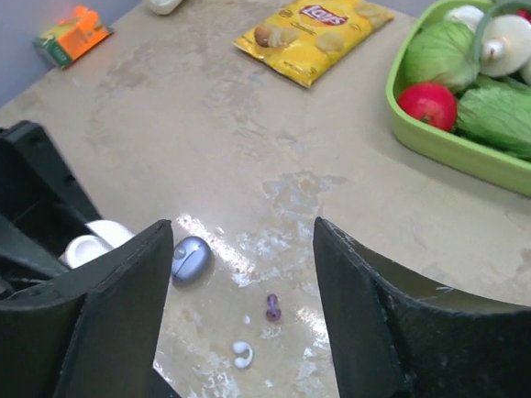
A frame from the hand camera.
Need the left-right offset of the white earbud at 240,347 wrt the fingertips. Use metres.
0.003 to the left
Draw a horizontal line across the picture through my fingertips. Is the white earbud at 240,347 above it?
no
